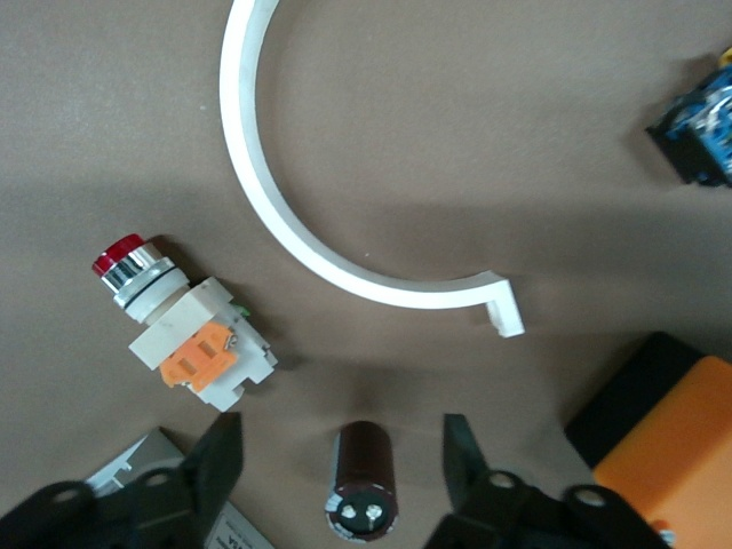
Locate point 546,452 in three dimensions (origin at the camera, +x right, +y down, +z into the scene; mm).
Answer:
(91, 89, 226)

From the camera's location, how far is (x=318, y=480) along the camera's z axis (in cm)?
23.0

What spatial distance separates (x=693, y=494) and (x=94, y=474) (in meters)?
0.271

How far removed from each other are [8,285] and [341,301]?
156mm

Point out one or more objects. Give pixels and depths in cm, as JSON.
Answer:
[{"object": "capacitor", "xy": [365, 479], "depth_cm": 18.0}]

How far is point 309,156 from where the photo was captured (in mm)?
191

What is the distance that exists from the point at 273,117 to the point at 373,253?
0.237 ft

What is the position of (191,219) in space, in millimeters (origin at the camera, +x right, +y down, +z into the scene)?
(-80, -27, 198)

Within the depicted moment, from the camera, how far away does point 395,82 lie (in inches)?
7.27

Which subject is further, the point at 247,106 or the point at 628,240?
the point at 628,240

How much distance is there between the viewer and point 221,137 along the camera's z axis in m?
0.190

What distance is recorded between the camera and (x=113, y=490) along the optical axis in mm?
187

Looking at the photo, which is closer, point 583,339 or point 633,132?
point 633,132

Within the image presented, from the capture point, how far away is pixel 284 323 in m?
0.209

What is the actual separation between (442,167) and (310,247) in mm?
68

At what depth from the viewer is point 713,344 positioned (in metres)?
0.213

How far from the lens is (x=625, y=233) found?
7.88 inches
